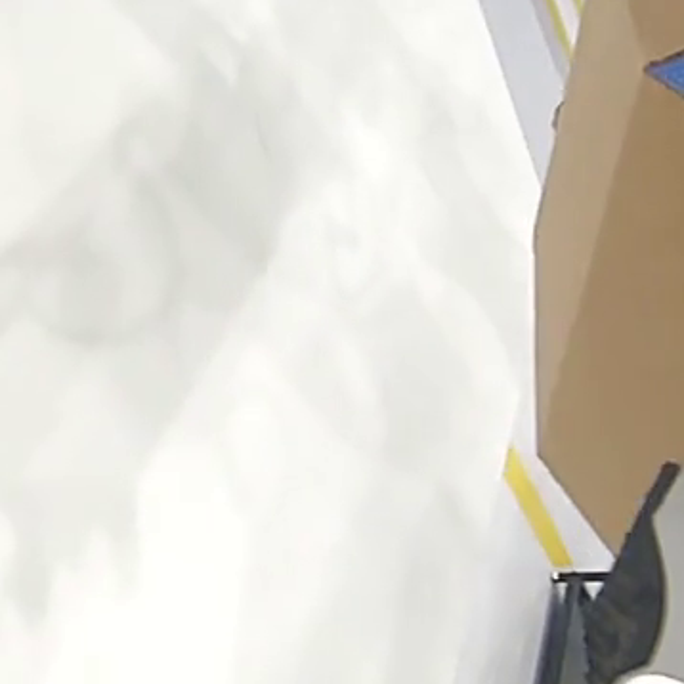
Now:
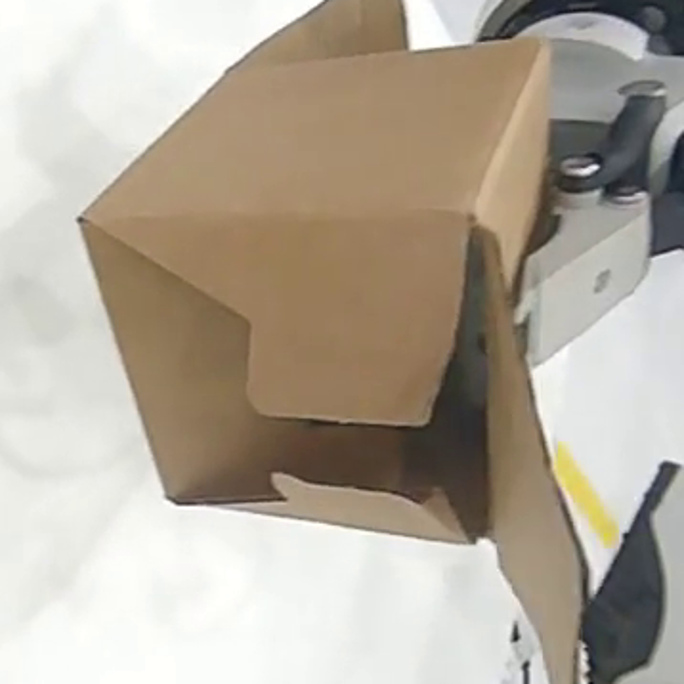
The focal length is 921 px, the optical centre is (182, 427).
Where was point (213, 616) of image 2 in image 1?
[194, 565]
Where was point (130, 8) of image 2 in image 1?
out of view
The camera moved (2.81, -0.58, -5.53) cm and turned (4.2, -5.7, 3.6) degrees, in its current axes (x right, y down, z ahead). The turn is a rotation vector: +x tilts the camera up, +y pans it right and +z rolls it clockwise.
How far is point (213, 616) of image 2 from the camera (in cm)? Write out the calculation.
Same point in image 1: (194, 565)
Lens distortion: small
Corrected for the turn = (194, 565) rotated by (-4.2, 5.7, -3.6) degrees = (298, 632)
Shift in x = 298 − 213 = 85 px
Pixels from centre = 298 − 182 = 116 px
Depth = (focal length × move right − pixels from centre × move ahead) / shift = (921 × 2.81 − 116 × (-5.53)) / 85 = (2588.01 − (-641.48)) / 85 = 3229.49 / 85 = 38.0 cm
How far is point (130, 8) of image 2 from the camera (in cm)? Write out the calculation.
Same point in image 1: out of view, so can't triangulate
Estimated depth ≈ 42.3 cm
